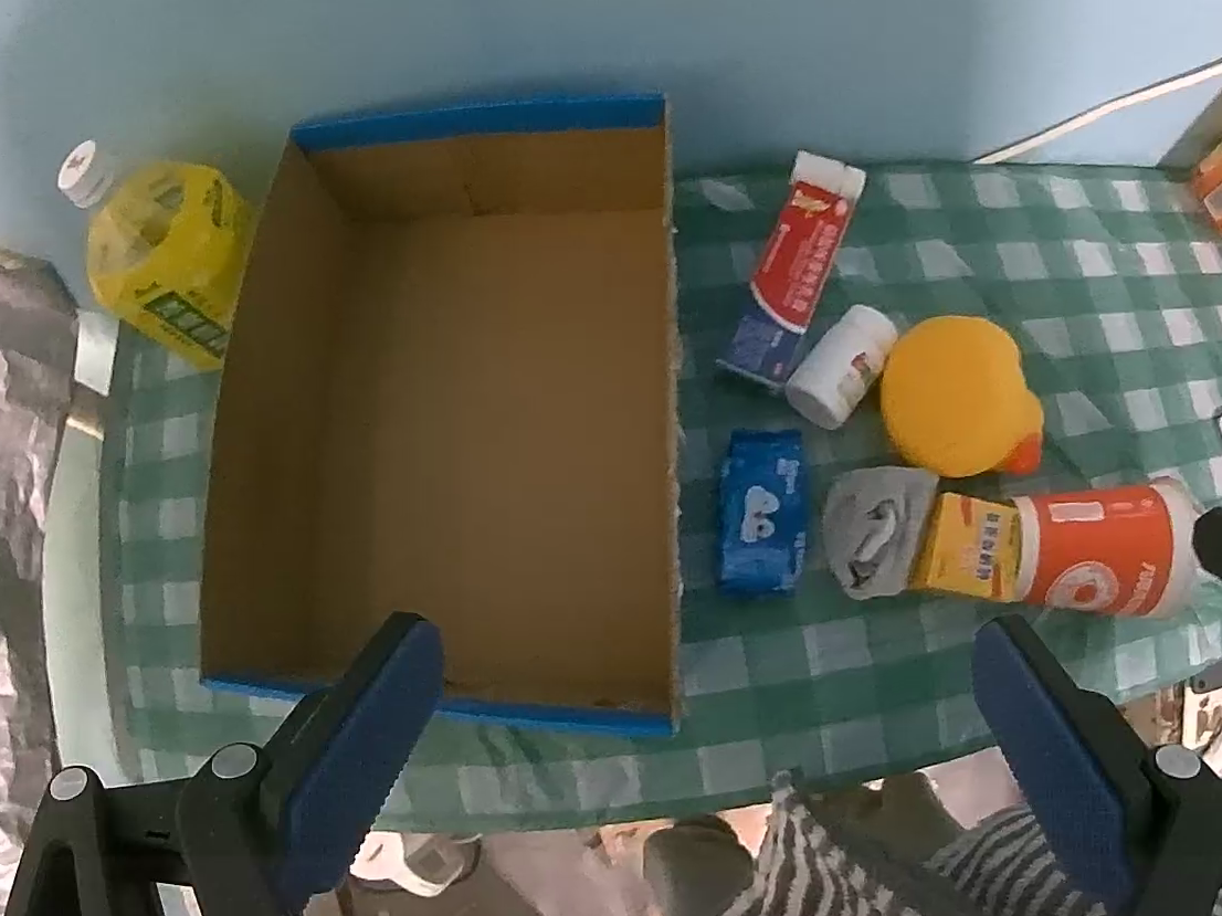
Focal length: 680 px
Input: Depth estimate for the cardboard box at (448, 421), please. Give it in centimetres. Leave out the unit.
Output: 36.3
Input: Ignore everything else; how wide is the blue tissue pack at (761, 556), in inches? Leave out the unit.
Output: 1.8
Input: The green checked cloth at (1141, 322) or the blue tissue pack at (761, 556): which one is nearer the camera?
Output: blue tissue pack
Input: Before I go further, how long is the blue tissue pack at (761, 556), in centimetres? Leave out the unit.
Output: 8.5
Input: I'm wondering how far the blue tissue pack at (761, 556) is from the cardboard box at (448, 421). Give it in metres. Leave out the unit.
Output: 0.188
